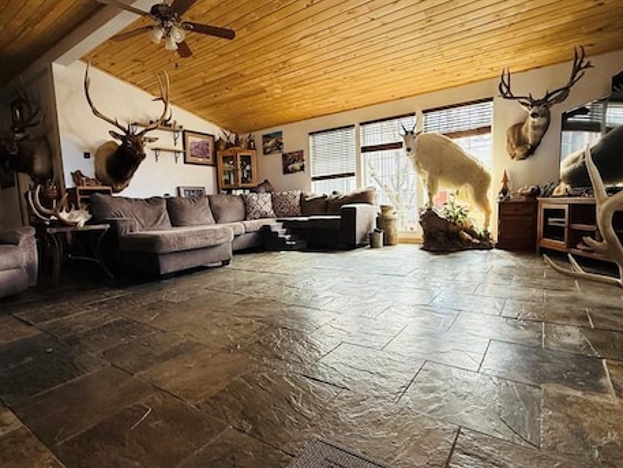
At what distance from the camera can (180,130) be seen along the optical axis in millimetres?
5805

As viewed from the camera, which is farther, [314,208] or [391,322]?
[314,208]

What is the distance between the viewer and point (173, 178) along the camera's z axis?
587 cm

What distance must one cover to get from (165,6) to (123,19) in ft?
2.83

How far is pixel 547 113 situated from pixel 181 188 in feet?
18.0

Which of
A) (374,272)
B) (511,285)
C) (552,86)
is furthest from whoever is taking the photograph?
(552,86)

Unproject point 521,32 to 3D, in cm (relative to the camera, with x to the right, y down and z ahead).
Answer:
(226, -221, 404)

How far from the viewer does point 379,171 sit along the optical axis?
619cm

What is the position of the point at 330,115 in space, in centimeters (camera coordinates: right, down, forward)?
(30, -217, 634)

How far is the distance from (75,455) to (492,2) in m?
4.68

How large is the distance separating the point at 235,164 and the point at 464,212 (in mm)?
4170

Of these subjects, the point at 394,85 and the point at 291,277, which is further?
the point at 394,85

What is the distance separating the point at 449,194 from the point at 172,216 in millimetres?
4114

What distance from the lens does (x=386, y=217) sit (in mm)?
5684

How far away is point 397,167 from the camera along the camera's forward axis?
6.05 metres

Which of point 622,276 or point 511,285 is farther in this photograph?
point 511,285

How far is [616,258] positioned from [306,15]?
3607mm

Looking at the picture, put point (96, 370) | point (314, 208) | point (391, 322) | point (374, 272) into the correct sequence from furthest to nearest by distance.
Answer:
1. point (314, 208)
2. point (374, 272)
3. point (391, 322)
4. point (96, 370)

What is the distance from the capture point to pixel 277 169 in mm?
6999

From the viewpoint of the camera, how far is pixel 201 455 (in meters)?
1.00

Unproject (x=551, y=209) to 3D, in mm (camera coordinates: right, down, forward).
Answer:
(2728, -280, 4266)

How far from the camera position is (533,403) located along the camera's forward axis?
51.7 inches

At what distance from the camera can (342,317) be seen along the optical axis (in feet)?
7.37
